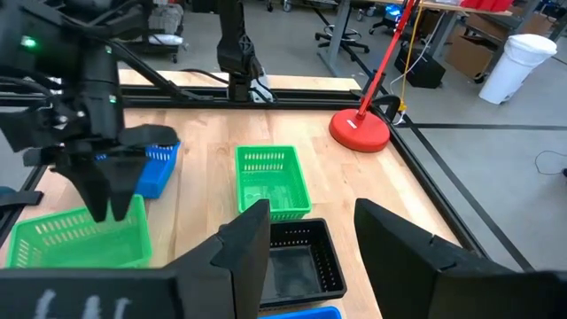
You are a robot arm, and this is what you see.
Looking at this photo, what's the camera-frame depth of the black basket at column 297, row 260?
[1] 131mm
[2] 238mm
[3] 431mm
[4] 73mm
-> 3
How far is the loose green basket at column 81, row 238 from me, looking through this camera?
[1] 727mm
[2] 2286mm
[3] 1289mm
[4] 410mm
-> 4
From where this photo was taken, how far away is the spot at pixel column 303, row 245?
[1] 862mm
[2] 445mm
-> 2
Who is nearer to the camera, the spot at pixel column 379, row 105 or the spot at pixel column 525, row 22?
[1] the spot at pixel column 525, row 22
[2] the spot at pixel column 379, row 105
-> 2
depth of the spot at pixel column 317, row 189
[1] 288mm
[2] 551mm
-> 2
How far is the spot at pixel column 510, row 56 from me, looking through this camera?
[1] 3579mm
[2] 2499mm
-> 2
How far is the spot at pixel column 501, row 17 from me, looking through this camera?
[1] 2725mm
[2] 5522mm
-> 1
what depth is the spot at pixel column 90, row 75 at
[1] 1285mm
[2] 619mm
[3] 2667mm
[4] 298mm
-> 4
